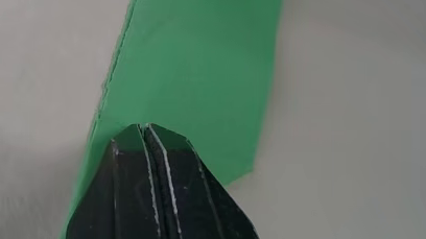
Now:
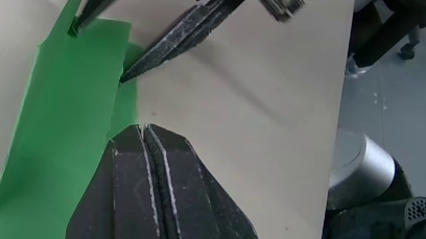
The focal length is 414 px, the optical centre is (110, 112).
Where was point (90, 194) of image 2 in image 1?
on the gripper
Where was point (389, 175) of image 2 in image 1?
out of view
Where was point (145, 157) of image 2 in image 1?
on the gripper
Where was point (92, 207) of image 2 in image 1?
on the gripper
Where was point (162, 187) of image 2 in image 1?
on the gripper
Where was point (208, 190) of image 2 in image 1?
on the gripper
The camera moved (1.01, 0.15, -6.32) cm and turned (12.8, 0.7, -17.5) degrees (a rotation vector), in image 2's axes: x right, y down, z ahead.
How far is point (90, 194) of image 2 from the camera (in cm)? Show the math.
Same point in image 1: it moves with the camera, so can't triangulate
Depth by eye ≈ 7.3 cm
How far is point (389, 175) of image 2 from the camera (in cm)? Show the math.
Same point in image 1: out of view, so can't triangulate
Depth by eye ≈ 30.1 cm
